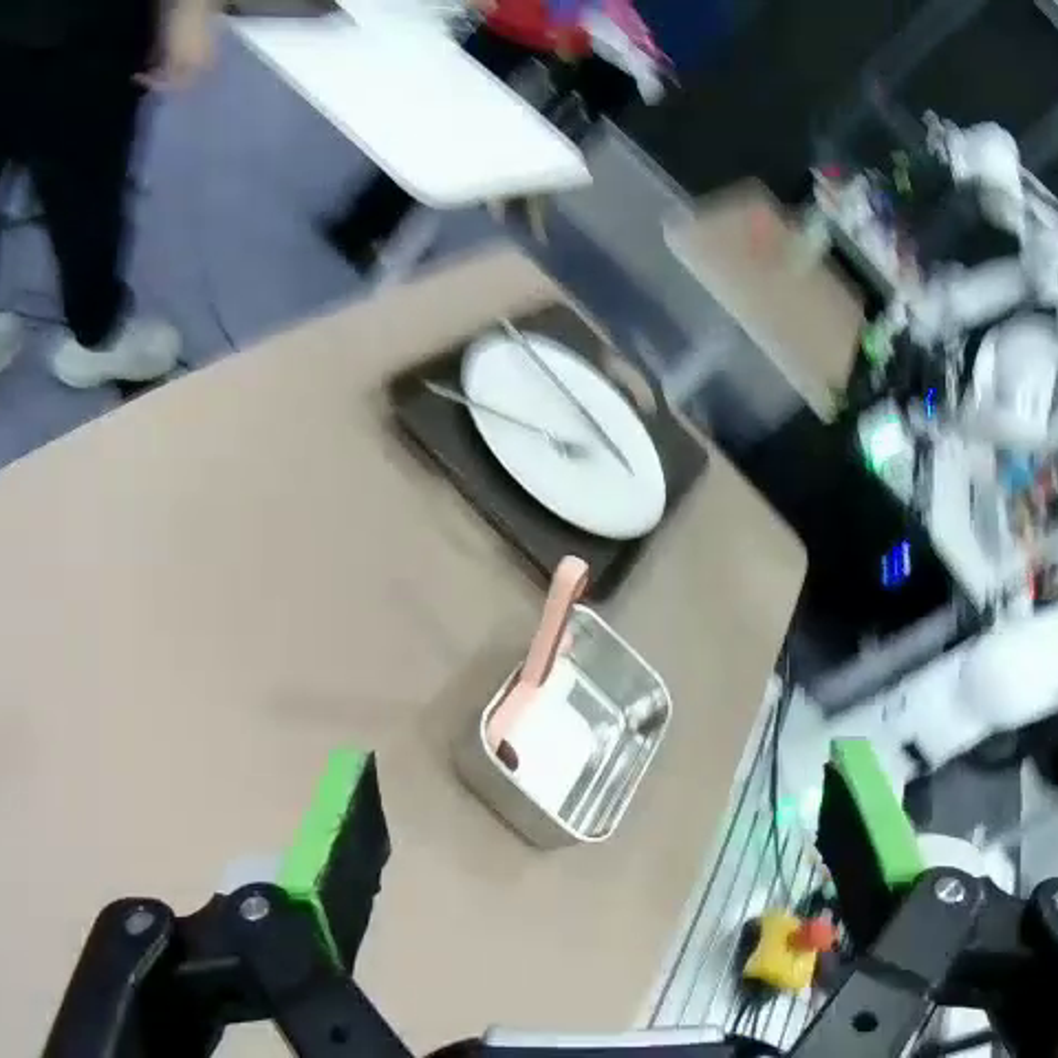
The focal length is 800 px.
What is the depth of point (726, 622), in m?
0.866
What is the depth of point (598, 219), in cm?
285.9
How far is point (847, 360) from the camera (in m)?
2.156
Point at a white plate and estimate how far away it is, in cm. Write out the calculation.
Location: (589, 490)
Edges: (474, 343), (656, 525)
Size in the image = √((656 - 474)² + (525 - 343)²) = 257 px
Physical size ≈ 26.7 cm
Distance from the camera = focal length · physical size / size in the image = 800 · 26.7 / 257 = 83.1 cm
